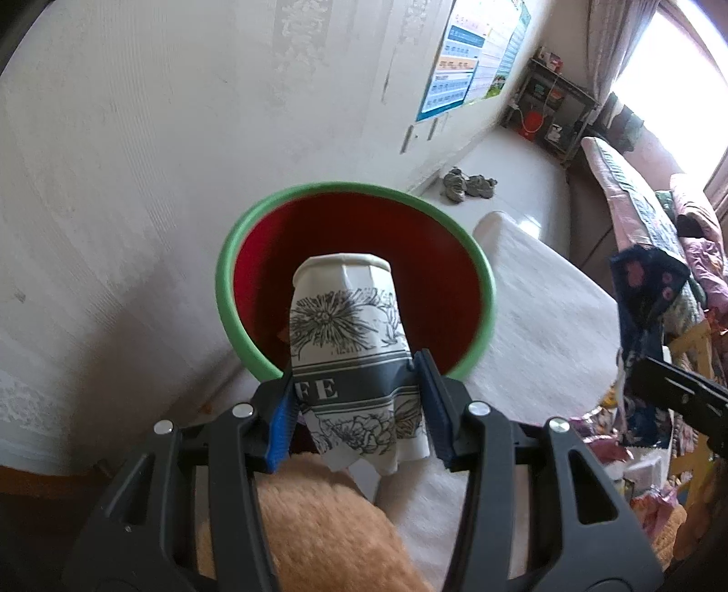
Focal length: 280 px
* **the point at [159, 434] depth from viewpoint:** 5.9cm.
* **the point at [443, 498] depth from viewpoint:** 16.7cm.
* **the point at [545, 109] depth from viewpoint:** 173.5cm.
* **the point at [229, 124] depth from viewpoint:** 23.8cm.
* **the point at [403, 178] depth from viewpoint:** 82.2cm.
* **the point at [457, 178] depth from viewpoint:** 108.3cm.
